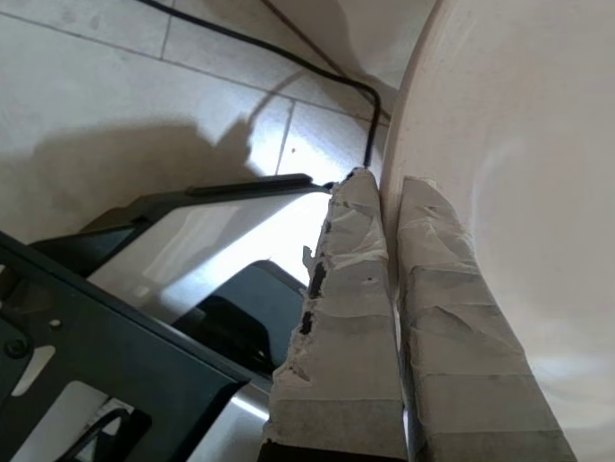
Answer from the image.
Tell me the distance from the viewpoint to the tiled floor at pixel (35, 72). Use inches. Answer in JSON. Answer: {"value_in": 27}
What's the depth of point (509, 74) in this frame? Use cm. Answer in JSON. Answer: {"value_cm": 15}
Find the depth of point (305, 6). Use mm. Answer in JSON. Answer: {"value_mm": 638}
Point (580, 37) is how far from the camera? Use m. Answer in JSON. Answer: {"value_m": 0.16}
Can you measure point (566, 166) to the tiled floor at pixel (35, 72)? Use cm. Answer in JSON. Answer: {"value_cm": 66}
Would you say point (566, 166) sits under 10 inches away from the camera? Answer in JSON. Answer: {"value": true}
